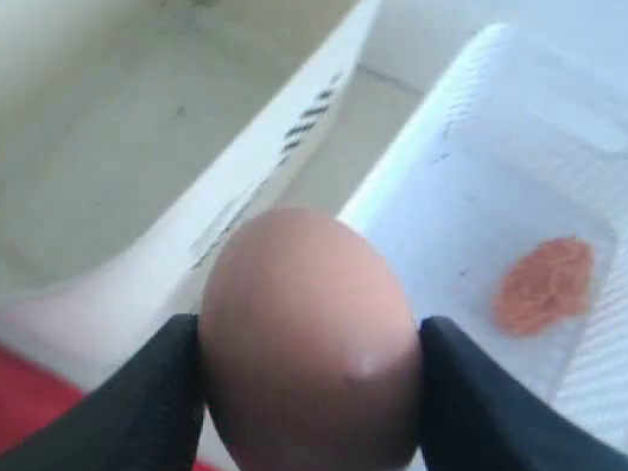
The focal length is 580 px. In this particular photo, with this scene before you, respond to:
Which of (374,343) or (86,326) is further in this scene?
(86,326)

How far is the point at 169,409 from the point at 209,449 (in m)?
0.211

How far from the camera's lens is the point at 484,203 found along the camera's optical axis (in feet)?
1.173

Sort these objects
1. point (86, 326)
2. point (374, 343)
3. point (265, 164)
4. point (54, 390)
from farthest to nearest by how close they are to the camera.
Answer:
point (54, 390) → point (265, 164) → point (86, 326) → point (374, 343)

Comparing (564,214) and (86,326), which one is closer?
(86,326)

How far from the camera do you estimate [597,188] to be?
344mm

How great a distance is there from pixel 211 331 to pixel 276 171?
0.622ft

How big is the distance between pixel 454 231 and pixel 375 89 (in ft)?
0.365

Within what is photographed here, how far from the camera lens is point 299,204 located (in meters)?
0.348

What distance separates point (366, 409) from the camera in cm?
9.8

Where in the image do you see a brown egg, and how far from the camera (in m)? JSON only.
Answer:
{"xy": [311, 288], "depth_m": 0.100}

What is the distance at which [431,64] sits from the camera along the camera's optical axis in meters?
0.363

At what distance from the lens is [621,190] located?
0.334 meters

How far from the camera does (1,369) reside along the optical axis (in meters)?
0.292

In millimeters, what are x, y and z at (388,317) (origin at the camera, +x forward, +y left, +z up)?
(104, -13, -14)

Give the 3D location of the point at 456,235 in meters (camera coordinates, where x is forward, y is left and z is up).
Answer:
(0.347, -0.084, 0.000)

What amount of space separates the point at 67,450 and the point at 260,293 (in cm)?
3.8

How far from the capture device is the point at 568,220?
0.358 meters
